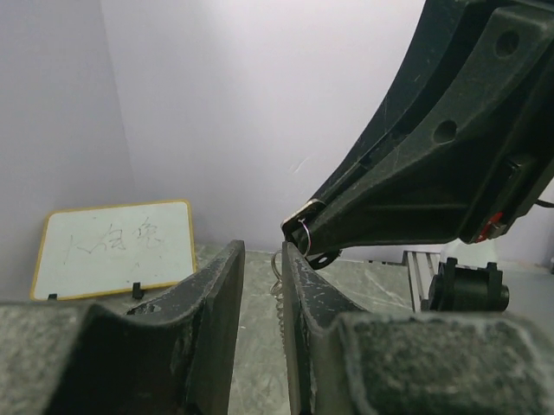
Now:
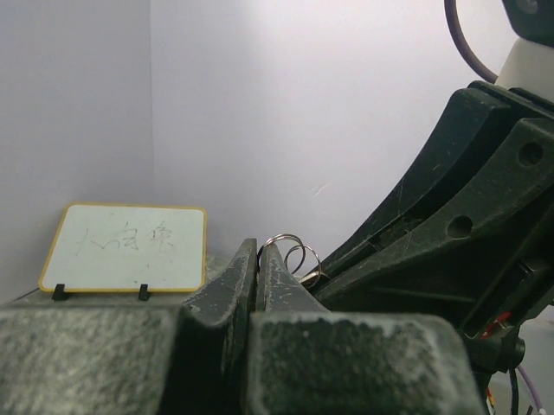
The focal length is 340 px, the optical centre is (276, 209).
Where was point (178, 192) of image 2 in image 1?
[160, 186]
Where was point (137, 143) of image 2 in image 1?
[110, 142]
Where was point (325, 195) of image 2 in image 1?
[306, 171]
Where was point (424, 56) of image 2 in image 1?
[386, 17]
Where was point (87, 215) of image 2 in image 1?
[70, 222]
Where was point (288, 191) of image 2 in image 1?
[269, 171]
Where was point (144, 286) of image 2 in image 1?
[137, 284]
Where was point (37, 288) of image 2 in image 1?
[31, 300]
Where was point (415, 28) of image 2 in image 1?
out of view
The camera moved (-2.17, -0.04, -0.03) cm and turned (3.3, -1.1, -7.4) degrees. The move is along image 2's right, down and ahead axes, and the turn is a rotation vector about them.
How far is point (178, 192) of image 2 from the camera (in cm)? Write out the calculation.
In image 1: (160, 186)
Lens distortion: small
Corrected for the turn = (160, 186) rotated by (-3.3, 1.1, 7.4) degrees = (170, 191)
Disparity in x = 170 - 178 = -8 px, too small to triangulate
Depth ~ 91.3 cm
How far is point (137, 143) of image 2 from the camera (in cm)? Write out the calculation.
In image 1: (110, 142)
Lens distortion: small
Corrected for the turn = (110, 142) rotated by (-3.3, 1.1, 7.4) degrees = (128, 143)
Disparity in x = 128 - 137 = -9 px, too small to triangulate
Depth ~ 85.2 cm
